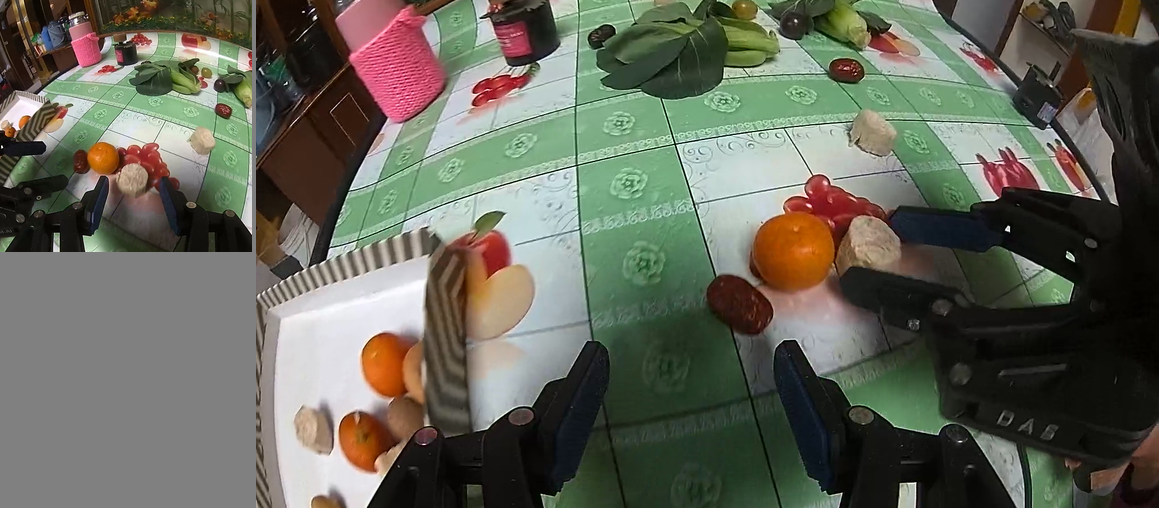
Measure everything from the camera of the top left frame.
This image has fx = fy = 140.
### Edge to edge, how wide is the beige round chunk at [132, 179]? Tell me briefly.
I'd put it at 1.1 inches.

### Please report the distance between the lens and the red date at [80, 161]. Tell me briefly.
Estimated at 5.6 inches.

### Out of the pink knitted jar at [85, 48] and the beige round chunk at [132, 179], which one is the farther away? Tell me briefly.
I think the pink knitted jar.

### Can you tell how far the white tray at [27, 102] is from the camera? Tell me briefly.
The depth is 10.4 inches.

